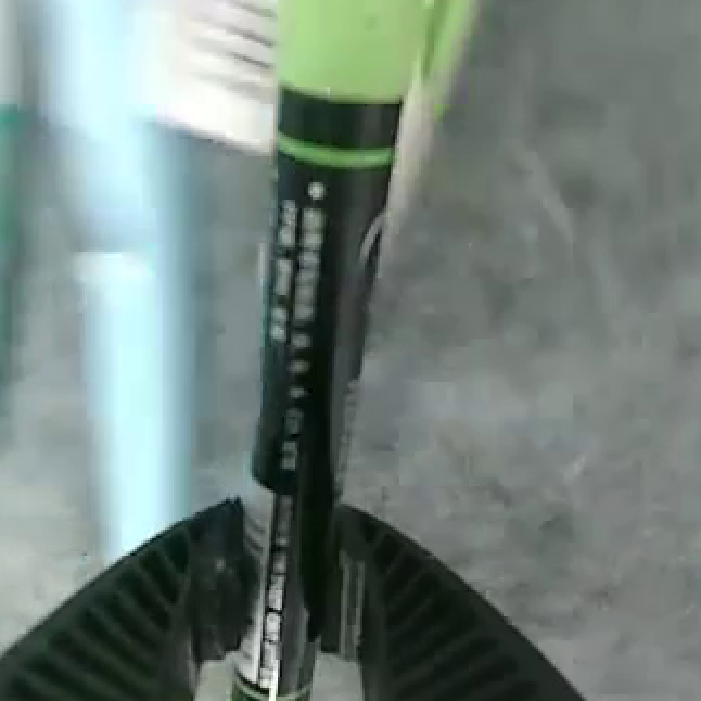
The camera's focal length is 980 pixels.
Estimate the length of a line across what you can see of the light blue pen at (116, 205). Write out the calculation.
Physical size ≈ 1.4 cm
Edges: (74, 211), (179, 197)
Size in pixels = √((179 − 74)² + (211 − 197)²) = 106 px
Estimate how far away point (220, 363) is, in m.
0.141
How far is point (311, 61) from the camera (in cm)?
8.9
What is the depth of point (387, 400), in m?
0.142
